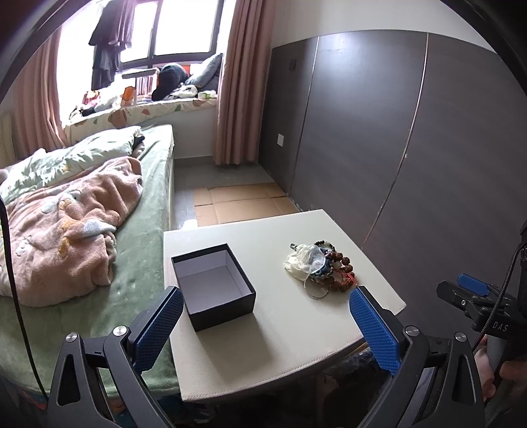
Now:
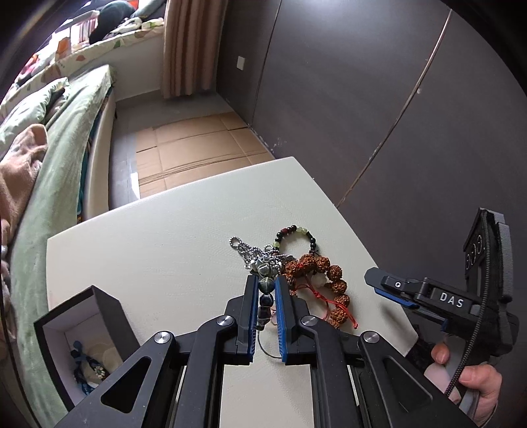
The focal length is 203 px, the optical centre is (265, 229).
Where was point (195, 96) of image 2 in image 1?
[241, 166]
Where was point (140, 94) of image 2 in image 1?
[195, 157]
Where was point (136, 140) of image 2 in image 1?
[193, 196]
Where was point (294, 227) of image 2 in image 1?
[323, 241]
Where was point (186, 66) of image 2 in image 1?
[236, 139]
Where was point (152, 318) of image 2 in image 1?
[247, 273]
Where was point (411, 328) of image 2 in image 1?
[399, 298]
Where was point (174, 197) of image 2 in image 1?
[258, 223]
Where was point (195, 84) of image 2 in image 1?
[242, 155]
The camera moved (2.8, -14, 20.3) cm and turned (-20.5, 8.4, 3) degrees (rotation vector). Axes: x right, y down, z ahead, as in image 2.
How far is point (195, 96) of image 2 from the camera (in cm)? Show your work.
In image 1: (241, 166)
Lens distortion: too large to triangulate
Depth ≈ 127.1 cm
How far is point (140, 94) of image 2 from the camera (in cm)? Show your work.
In image 1: (195, 157)
Lens distortion: too large to triangulate
Depth ≈ 106.5 cm
